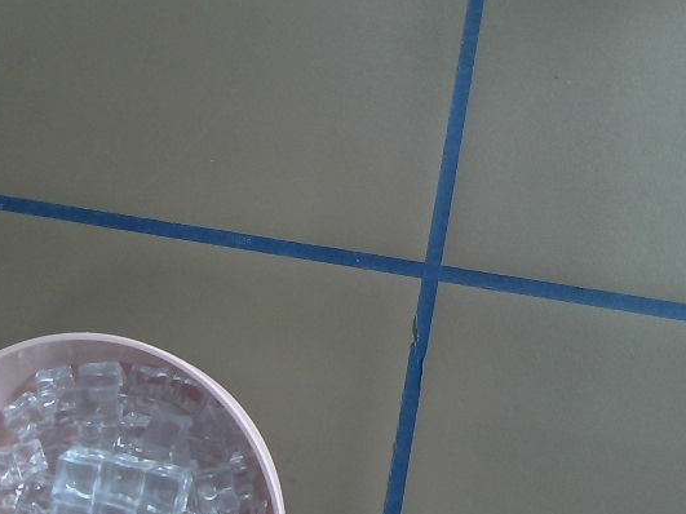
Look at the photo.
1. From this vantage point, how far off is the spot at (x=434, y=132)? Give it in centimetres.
Approximately 38.1 cm.
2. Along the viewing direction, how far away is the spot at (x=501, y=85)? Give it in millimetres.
Approximately 380 mm.
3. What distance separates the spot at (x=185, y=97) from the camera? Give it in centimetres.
Approximately 40.3 cm.
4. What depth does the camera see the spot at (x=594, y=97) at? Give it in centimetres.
Approximately 37.3 cm.
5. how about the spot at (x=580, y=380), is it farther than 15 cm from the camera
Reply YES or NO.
YES.
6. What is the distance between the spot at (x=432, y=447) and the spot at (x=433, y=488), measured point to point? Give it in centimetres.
Approximately 2.4 cm.
